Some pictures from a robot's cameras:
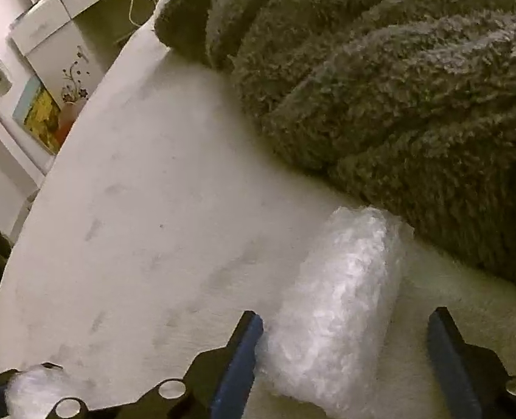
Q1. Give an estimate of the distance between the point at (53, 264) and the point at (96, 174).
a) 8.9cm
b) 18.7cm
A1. a

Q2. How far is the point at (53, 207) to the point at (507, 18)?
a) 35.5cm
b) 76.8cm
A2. a

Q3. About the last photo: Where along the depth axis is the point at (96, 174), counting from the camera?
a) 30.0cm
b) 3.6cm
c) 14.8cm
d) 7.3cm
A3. a

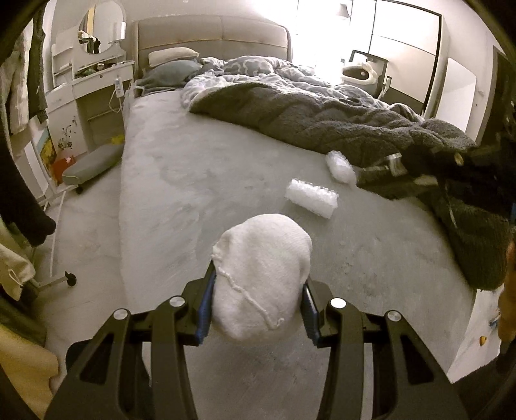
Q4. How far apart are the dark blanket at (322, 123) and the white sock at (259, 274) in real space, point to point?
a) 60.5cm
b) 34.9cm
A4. b

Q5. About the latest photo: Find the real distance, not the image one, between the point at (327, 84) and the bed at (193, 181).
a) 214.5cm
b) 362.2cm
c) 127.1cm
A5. c

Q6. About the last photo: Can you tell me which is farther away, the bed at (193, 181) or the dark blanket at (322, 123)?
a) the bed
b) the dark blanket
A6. b

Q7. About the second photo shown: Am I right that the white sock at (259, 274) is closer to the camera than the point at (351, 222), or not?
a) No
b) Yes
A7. b

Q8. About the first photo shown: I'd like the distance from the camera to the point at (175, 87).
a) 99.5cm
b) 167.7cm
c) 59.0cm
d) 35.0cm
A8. d

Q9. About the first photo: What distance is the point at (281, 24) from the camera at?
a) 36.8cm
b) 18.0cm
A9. b

